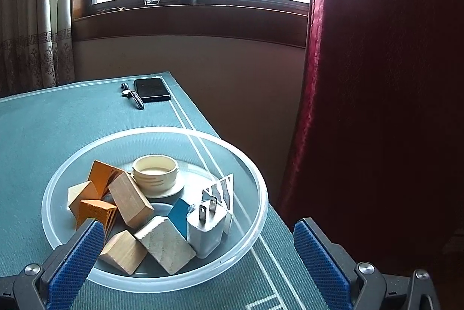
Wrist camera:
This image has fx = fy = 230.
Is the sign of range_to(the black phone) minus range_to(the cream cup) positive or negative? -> Positive
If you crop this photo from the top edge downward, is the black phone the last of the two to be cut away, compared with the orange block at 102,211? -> No
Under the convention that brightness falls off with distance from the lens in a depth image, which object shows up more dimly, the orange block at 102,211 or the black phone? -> The black phone
